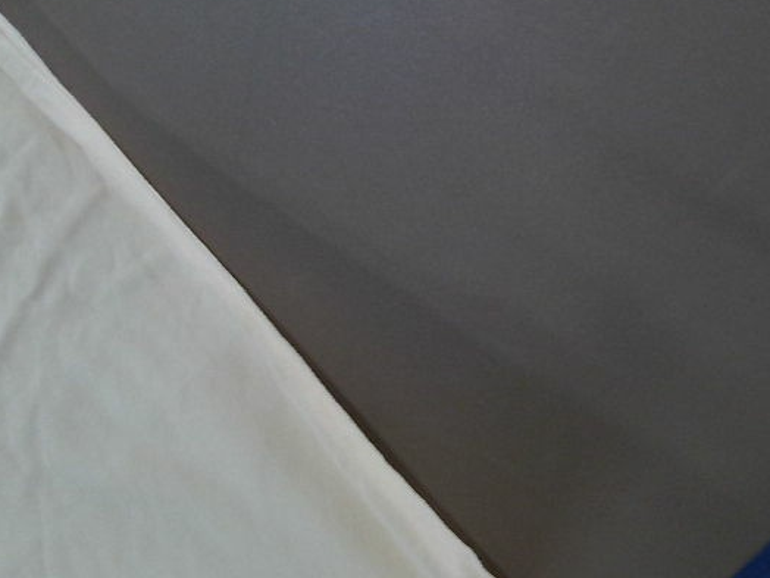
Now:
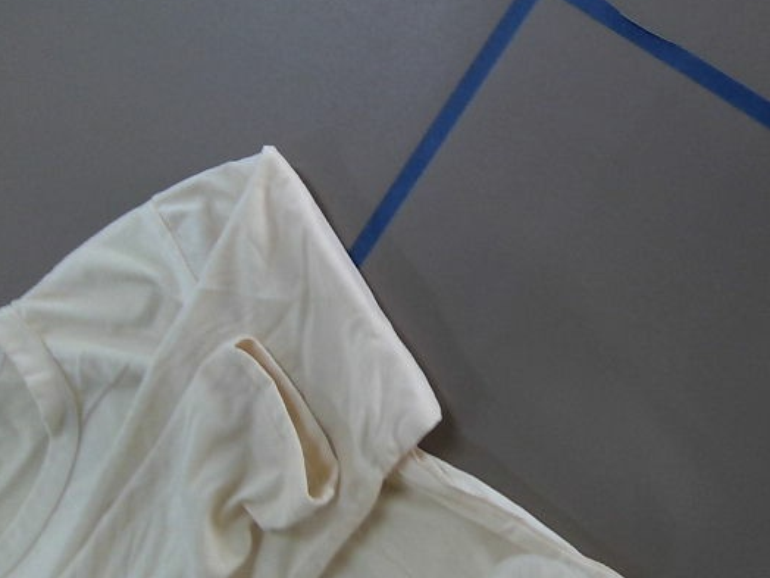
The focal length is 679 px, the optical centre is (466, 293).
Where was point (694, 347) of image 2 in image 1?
out of view
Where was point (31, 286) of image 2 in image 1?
out of view
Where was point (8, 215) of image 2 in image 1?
out of view
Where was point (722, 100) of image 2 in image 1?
out of view
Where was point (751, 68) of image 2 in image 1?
out of view
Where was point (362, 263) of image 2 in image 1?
out of view
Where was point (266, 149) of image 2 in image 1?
out of view
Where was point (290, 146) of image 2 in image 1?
out of view
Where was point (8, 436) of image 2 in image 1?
out of view
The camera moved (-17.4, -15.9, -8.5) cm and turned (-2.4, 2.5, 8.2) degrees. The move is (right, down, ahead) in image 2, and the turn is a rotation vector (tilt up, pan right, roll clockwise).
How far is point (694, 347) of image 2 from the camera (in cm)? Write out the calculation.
Match in image 1: out of view, so can't triangulate
Depth ≈ 31.0 cm
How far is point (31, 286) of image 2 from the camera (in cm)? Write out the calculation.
Match in image 1: out of view, so can't triangulate
Depth ≈ 39.5 cm
